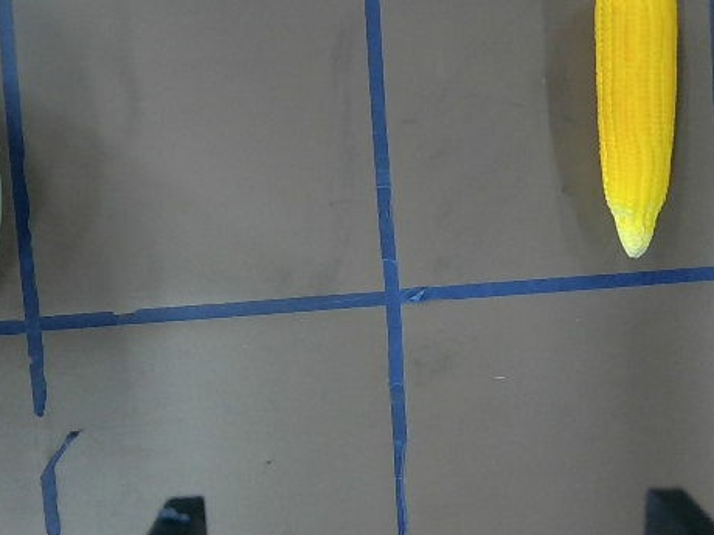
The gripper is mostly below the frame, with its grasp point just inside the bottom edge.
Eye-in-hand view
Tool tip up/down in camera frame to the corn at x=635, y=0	Up.
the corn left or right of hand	Right.
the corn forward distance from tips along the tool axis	30.5 centimetres.
